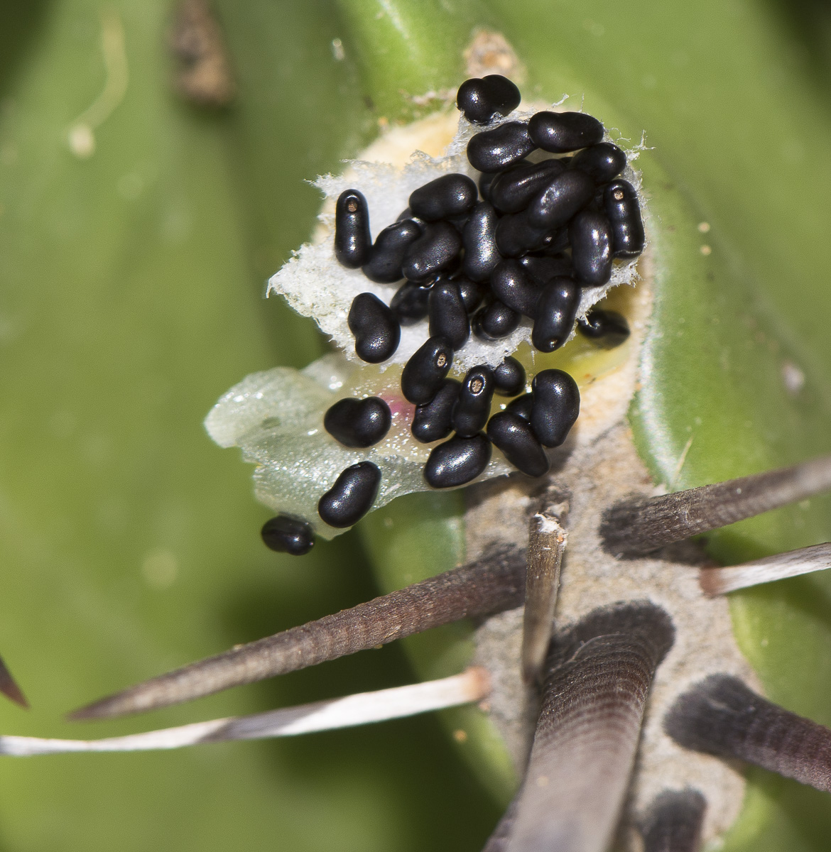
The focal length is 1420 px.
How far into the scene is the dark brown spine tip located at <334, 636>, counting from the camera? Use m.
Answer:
0.035 m
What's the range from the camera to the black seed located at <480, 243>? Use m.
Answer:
0.040 m
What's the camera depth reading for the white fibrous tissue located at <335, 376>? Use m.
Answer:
0.044 m
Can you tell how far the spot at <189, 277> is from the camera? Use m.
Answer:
0.056 m
